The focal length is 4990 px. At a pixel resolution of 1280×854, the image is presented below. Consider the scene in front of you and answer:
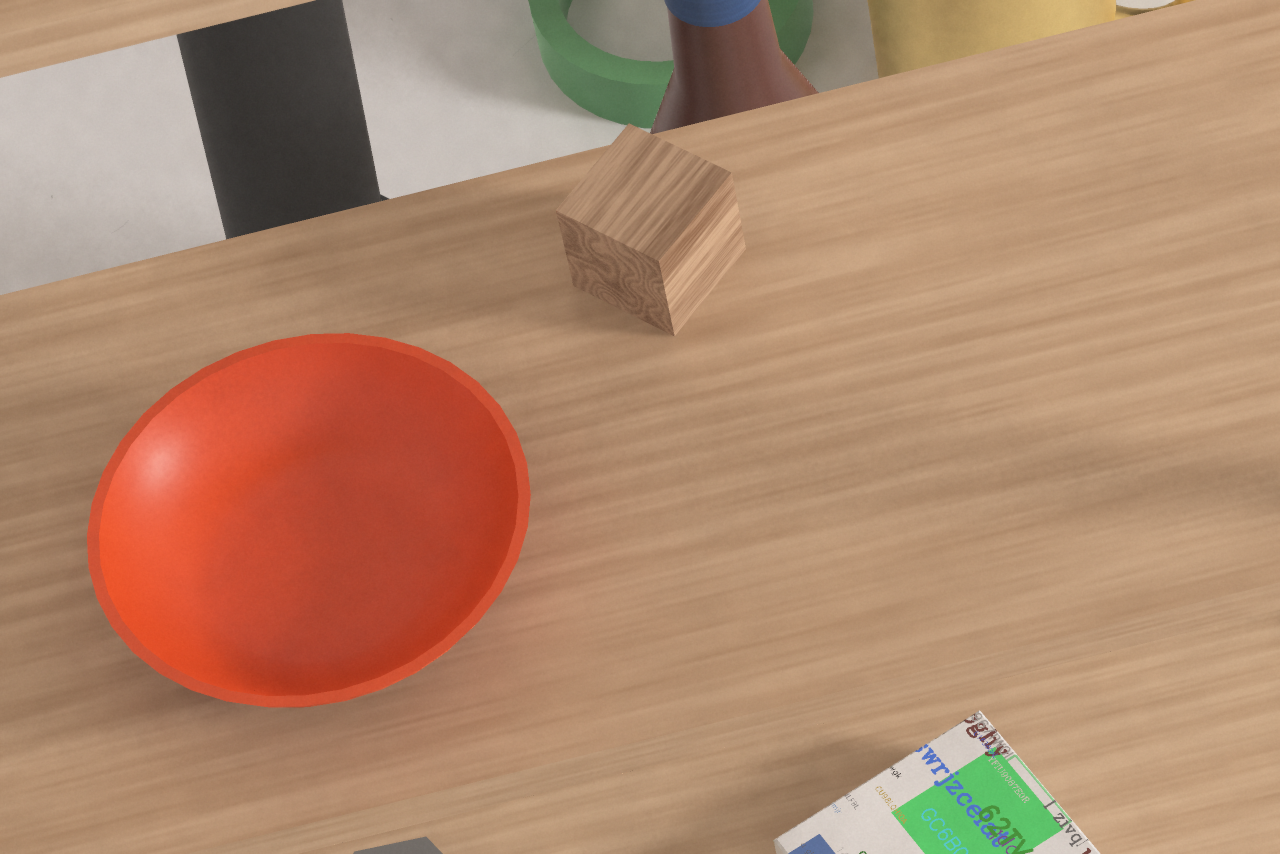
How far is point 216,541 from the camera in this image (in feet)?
4.036

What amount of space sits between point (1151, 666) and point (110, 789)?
436 mm

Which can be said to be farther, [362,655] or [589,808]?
[589,808]

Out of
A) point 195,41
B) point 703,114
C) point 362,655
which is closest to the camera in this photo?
point 362,655

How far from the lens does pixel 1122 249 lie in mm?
1251

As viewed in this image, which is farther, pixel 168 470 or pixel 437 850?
pixel 437 850

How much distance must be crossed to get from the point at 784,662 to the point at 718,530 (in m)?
0.042

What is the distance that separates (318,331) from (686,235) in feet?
0.335

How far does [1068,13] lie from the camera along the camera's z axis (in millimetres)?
1611

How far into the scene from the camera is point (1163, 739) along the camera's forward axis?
1.512 meters

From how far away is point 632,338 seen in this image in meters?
1.254

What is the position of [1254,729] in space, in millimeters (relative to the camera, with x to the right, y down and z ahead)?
(186, 92, 1510)

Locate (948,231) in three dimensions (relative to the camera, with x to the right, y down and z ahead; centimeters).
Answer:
(7.8, -4.9, 126.1)

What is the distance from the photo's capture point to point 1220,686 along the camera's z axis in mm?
1520

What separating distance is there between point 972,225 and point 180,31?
353mm

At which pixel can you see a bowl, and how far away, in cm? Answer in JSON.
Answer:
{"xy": [308, 520], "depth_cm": 123.0}

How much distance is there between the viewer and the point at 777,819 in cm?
151.4

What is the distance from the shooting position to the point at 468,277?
1272 mm
